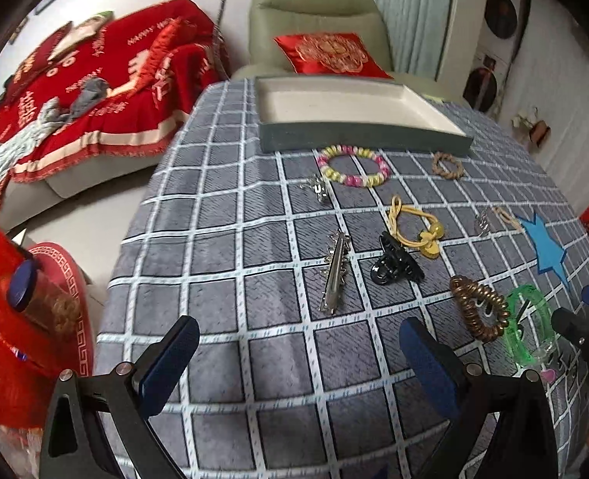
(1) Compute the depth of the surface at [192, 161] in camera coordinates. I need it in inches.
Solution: 9.1
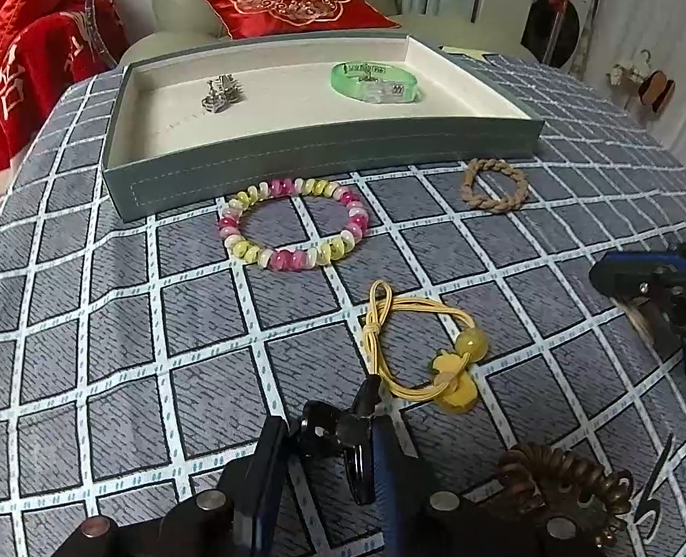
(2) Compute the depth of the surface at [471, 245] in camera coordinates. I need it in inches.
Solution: 7.7
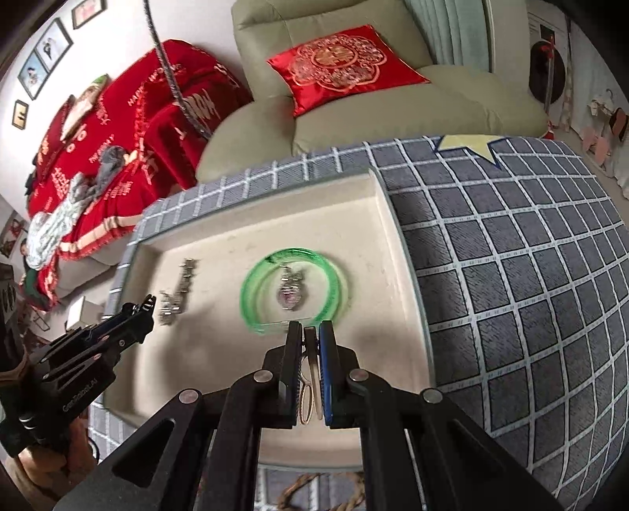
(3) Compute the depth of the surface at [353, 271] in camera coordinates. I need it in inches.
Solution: 7.2
